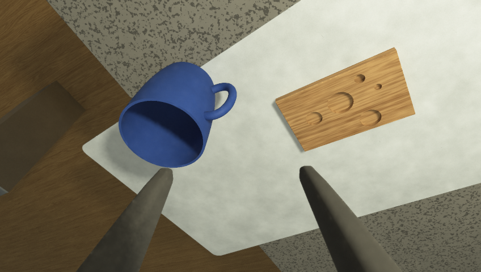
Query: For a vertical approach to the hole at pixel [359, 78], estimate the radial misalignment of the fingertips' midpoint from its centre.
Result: 13 centimetres
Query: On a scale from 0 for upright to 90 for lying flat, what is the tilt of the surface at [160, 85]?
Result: 1 degree
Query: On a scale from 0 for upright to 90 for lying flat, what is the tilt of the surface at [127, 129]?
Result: 0 degrees
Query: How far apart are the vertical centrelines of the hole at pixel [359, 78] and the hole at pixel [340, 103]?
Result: 4 centimetres
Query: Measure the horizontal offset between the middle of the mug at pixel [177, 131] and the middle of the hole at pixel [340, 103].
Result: 20 centimetres
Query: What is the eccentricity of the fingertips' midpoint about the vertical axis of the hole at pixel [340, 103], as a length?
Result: 14 centimetres
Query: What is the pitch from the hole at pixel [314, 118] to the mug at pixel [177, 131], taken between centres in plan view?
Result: 18 centimetres
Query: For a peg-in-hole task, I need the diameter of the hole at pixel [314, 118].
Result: 2 centimetres
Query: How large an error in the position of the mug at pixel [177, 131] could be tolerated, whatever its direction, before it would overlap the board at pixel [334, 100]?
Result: 6 centimetres
